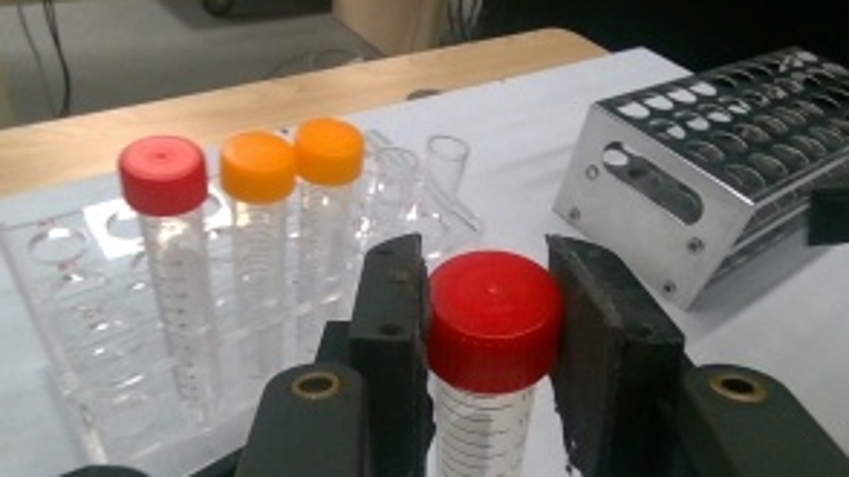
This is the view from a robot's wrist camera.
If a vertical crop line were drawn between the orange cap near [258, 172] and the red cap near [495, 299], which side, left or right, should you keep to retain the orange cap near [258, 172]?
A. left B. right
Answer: A. left
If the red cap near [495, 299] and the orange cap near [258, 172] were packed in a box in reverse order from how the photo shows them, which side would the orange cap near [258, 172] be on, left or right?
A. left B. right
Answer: B. right
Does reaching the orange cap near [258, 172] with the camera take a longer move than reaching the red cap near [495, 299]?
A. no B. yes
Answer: B. yes
